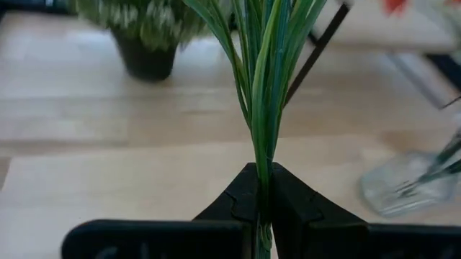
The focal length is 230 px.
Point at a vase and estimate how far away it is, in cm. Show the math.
Position in the image: (148, 63)
Opposite edges: (120, 53), (172, 66)
Size in pixels = √((172 − 120)² + (66 − 53)²) = 54 px
Actual size ≈ 6.5 cm
Depth = focal length × actual size ÷ size in pixels = 230 × 6.5 ÷ 54 = 27.7 cm
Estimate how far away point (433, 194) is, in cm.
23.7
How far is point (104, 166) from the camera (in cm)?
24.8
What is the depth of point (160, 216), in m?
0.23
